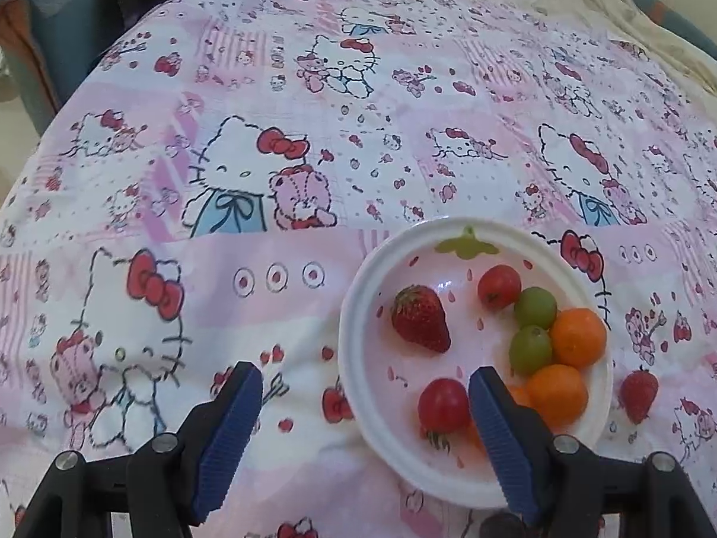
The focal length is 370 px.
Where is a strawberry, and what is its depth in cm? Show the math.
Location: (419, 318)
Endpoints: (411, 286), (424, 348)
Apparent size = sqrt((424 - 411)**2 + (348 - 286)**2) = 63 px
Physical size ~ 4.0 cm
Distance from the camera = focal length * physical size / apparent size = 370 * 4.0 / 63 = 23.5 cm
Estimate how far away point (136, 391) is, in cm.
18.2
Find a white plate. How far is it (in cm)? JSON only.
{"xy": [362, 282], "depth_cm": 22.2}
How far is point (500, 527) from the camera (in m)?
0.169
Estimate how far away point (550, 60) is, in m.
0.439
